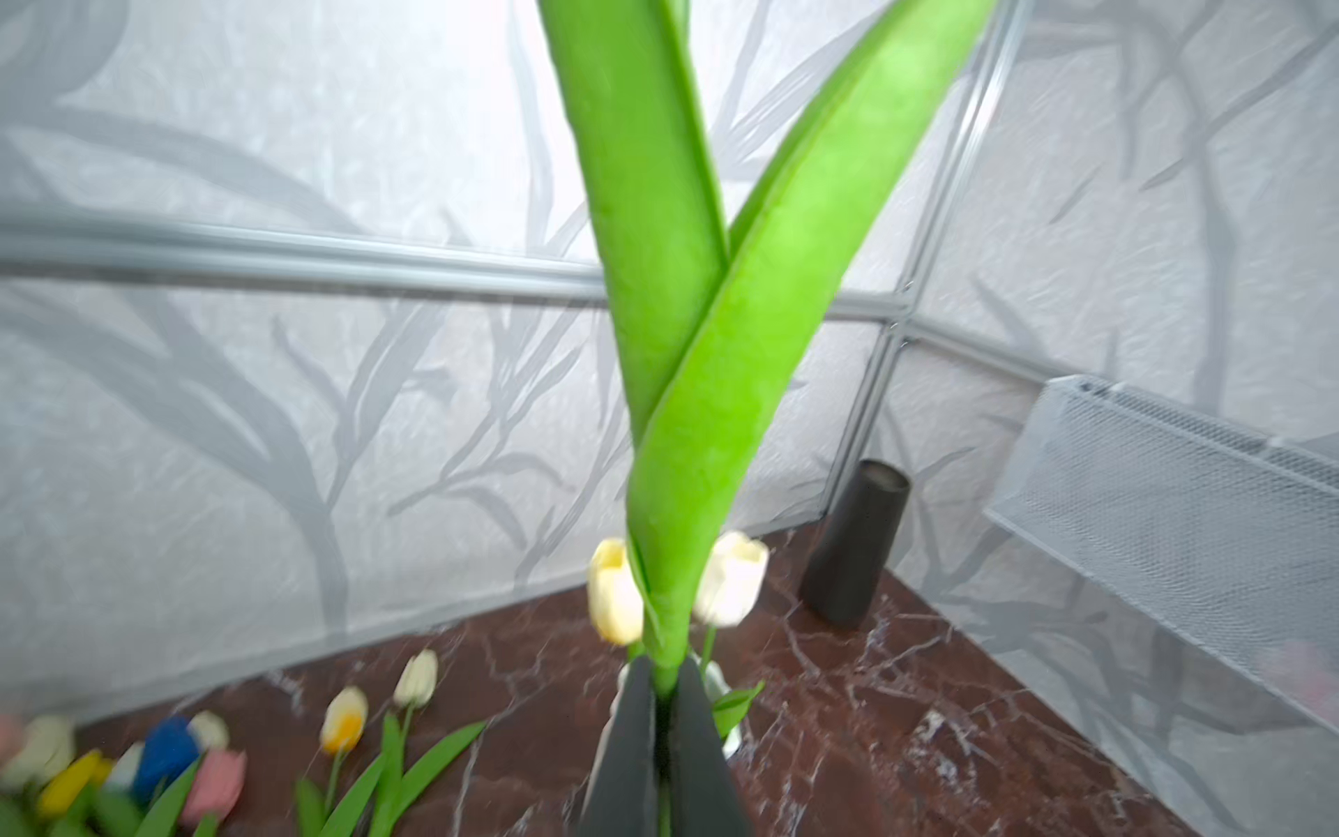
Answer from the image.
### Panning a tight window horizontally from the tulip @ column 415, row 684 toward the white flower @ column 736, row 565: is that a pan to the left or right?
right

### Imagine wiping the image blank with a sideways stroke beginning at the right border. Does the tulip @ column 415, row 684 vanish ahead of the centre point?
no

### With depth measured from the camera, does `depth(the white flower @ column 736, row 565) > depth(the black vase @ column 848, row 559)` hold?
no

